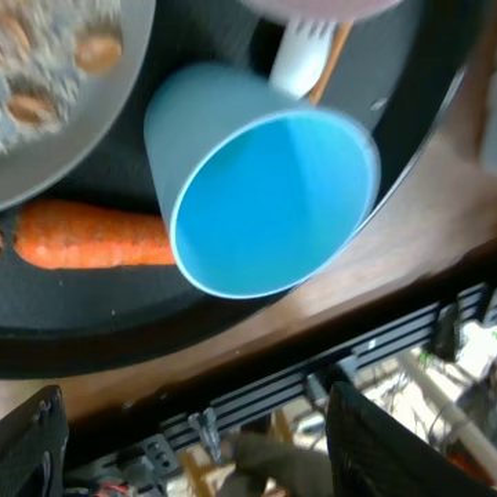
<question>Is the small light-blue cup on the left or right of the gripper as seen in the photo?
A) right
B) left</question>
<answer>A</answer>
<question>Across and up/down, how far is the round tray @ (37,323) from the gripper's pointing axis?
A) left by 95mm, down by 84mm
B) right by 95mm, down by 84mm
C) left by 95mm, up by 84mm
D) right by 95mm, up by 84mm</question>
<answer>A</answer>
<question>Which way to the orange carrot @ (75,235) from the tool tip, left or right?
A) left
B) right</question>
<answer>A</answer>
